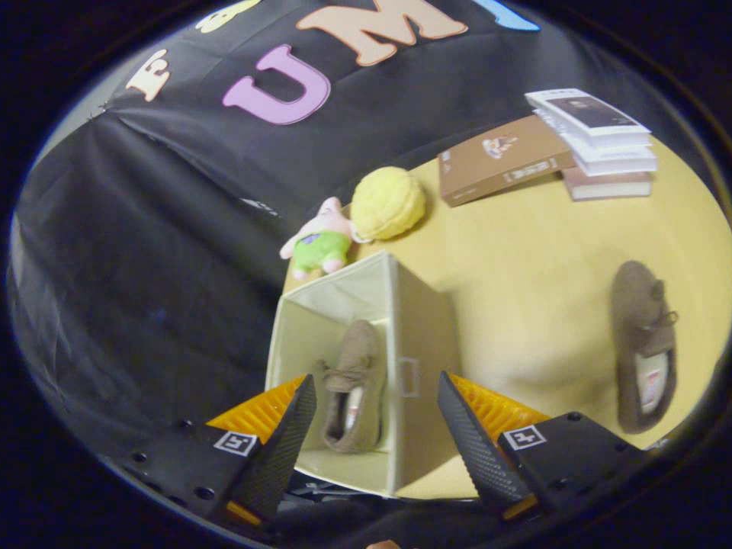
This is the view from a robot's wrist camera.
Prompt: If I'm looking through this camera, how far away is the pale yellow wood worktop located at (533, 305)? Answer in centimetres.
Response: 26.7cm

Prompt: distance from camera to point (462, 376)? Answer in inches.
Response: 11.1in

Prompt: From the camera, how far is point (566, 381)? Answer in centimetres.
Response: 18.8cm

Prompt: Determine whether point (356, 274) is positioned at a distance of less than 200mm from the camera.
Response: no

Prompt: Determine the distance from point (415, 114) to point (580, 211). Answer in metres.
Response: 0.548m

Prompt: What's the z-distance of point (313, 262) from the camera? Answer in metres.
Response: 0.554m

